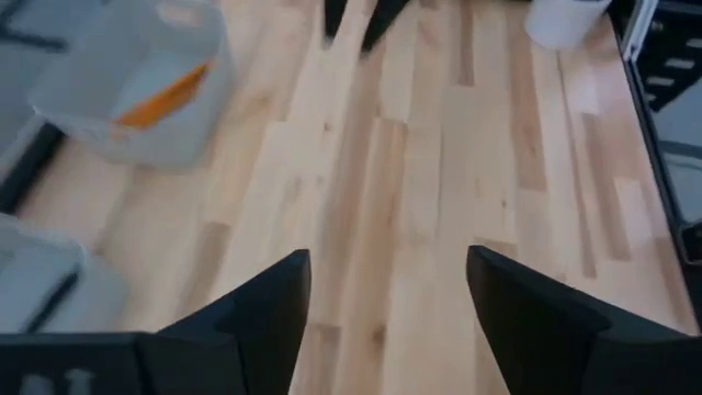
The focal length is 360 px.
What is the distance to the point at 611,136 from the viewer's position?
47.5 cm

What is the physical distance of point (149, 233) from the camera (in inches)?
14.61

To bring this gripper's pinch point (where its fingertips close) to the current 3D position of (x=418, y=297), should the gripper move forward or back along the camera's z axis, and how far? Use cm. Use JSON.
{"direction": "forward", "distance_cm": 25.1}

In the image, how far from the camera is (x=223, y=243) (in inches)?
14.64

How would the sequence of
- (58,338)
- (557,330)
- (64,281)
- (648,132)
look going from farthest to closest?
1. (648,132)
2. (64,281)
3. (557,330)
4. (58,338)

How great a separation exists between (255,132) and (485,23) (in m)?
0.406

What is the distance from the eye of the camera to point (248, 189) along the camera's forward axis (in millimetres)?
402

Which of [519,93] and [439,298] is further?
[519,93]

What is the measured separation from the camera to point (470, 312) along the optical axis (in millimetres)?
357

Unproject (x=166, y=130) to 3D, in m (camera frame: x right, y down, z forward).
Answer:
(-0.185, -0.070, 0.347)

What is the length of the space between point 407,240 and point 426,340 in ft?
0.337

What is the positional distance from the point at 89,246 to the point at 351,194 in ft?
0.910

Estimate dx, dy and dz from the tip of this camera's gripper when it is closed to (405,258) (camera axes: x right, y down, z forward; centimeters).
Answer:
(4.4, 4.1, 26.8)

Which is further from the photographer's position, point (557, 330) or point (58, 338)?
point (557, 330)

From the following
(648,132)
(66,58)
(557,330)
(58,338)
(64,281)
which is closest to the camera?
(58,338)

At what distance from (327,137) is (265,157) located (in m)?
0.079

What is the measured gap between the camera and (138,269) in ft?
1.159

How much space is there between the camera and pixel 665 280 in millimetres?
386

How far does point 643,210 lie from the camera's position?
1.396 feet

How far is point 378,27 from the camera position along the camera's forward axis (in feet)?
0.718

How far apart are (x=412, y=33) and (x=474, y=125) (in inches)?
7.35

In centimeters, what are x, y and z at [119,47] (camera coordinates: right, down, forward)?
(-28.9, -18.9, 43.1)

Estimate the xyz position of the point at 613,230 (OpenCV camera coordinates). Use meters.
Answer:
(0.302, 0.034, 0.410)

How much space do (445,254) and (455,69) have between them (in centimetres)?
28.2

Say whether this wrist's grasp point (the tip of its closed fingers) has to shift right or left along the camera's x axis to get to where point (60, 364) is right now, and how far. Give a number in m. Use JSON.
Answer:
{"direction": "left", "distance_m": 0.040}

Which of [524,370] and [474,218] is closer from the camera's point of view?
[524,370]

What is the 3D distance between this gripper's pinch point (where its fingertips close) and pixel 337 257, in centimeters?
26.8
